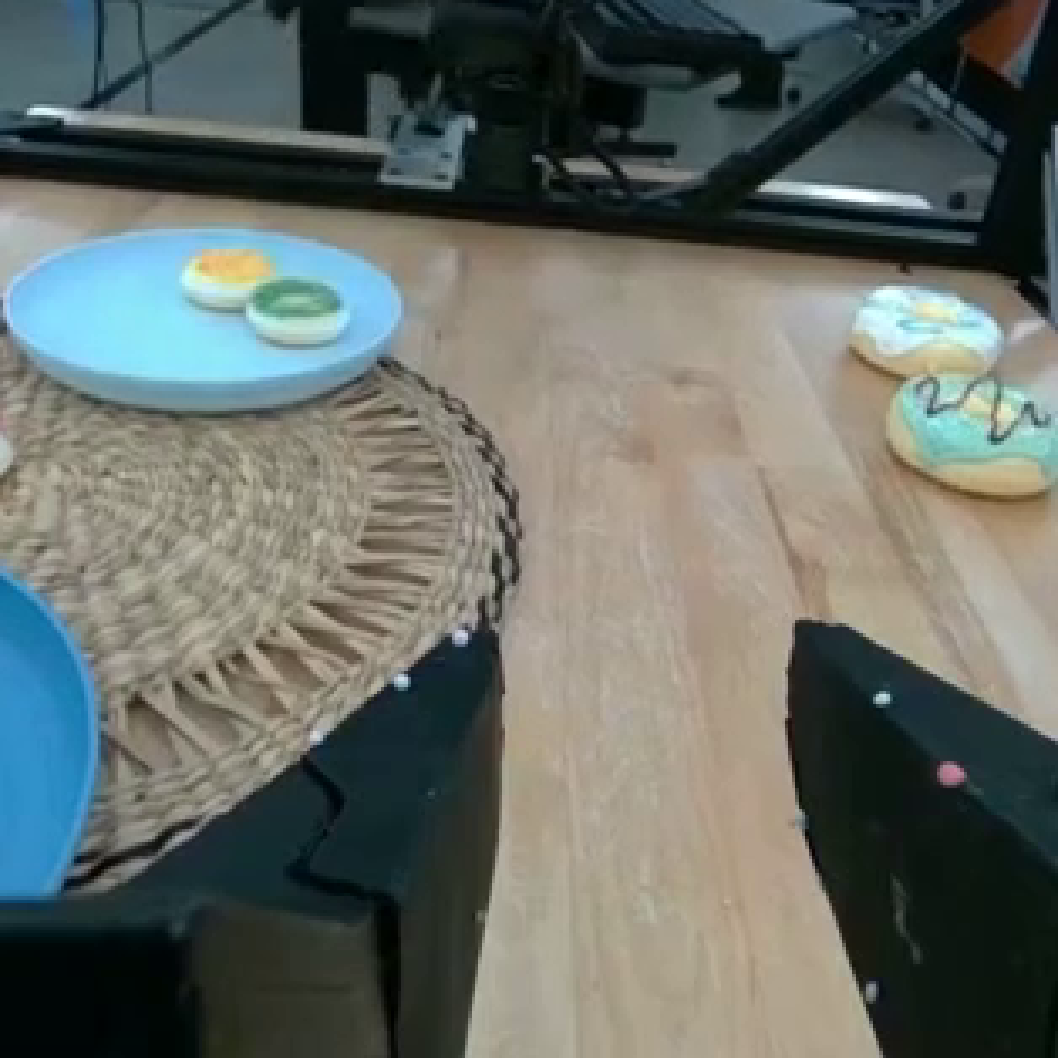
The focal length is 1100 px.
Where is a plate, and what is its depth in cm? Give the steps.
Pixel: (109, 331)
Endpoints: (5, 320), (399, 320)
Size in pixels = 399 − 5 = 394 px
True size ≈ 17.9 cm
Depth = focal length × true size / size in pixels = 1100 × 17.9 / 394 = 50.0 cm
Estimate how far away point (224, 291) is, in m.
0.545
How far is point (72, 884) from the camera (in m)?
0.272
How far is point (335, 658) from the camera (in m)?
0.353
